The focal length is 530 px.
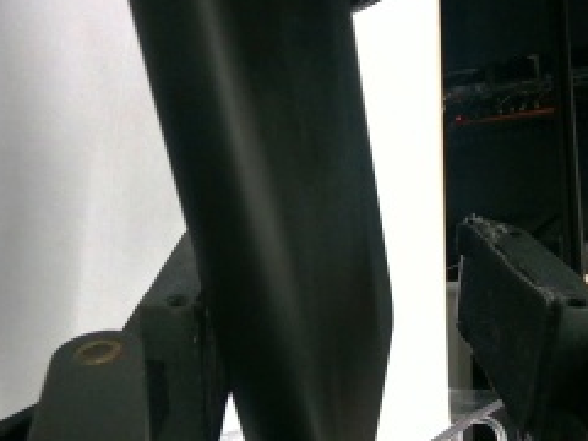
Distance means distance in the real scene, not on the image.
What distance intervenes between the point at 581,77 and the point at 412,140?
1.541 meters

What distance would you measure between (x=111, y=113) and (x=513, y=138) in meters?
1.951

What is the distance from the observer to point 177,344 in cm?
6.7

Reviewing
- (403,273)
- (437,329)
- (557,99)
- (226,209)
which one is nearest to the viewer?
(226,209)

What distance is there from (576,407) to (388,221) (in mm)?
293

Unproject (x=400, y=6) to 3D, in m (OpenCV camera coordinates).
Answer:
(0.086, -0.172, 0.427)

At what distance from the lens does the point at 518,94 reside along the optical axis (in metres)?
1.902

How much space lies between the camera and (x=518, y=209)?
1835 millimetres

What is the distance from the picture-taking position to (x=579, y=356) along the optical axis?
0.234 feet

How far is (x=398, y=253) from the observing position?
14.83 inches

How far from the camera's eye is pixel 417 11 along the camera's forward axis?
472 mm

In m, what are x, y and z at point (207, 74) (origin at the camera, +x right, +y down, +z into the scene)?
(-0.008, -0.013, 0.049)

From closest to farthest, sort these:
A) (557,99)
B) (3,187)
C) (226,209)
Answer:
(226,209) → (3,187) → (557,99)

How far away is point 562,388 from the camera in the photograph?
0.073 meters

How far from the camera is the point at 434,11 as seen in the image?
1.712 feet

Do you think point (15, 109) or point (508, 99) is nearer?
point (15, 109)

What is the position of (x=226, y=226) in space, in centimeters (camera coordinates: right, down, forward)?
(-0.7, 0.1, 5.2)

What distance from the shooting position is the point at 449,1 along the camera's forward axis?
63.80 inches

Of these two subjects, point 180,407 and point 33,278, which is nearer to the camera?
point 180,407

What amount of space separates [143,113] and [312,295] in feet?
0.389

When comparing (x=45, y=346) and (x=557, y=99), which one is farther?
(x=557, y=99)

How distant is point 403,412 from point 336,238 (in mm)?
301

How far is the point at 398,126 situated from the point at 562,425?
1.121 ft
